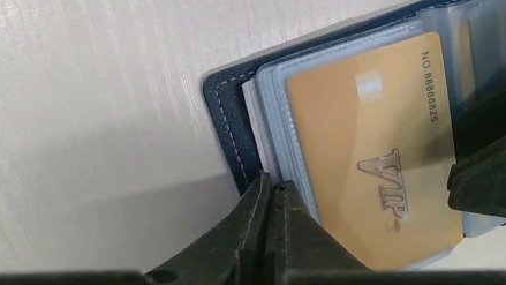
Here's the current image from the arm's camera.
Counting only the direction the gripper points, the tan-gold card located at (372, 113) is ahead of the jaw tips by 0.02 m.
In the left-right direction, the tan-gold card is displaced from the claw by 0.03 m to the right.
